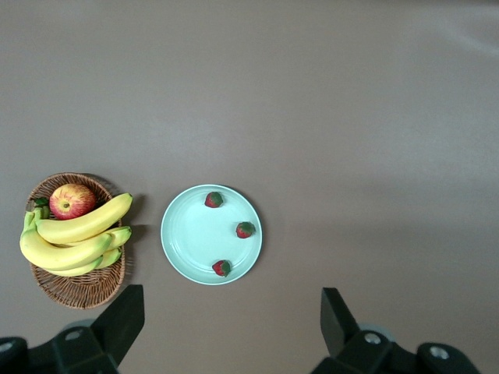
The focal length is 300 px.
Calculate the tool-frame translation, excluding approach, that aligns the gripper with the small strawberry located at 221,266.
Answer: You'd move 5.0 centimeters left and 12.2 centimeters down.
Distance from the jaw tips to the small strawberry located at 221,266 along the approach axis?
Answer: About 41.1 centimeters.
